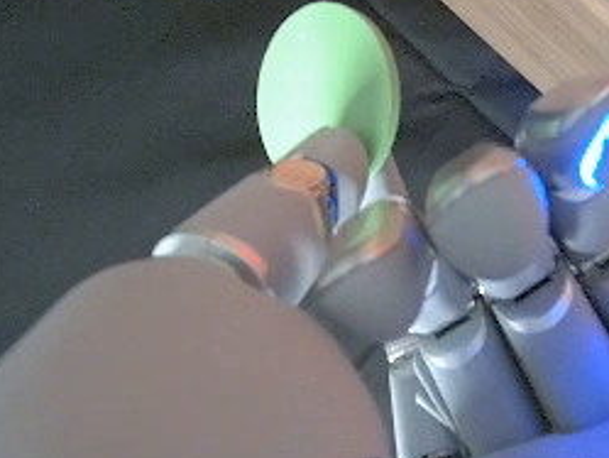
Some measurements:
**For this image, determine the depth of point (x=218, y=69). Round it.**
0.65 meters

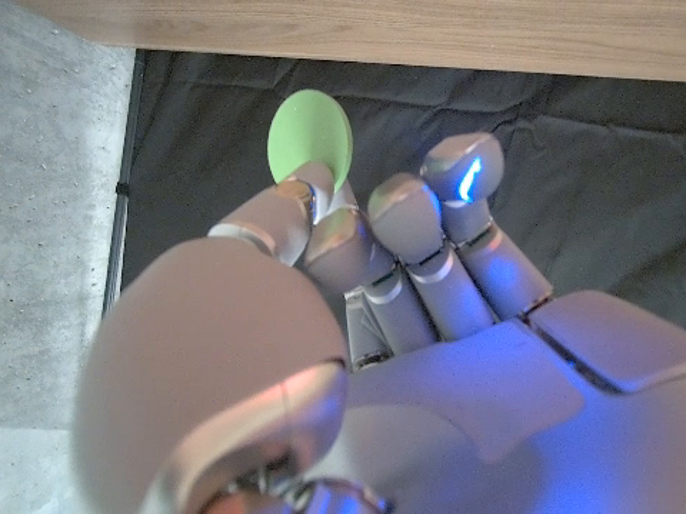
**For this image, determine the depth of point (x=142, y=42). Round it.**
0.64 meters

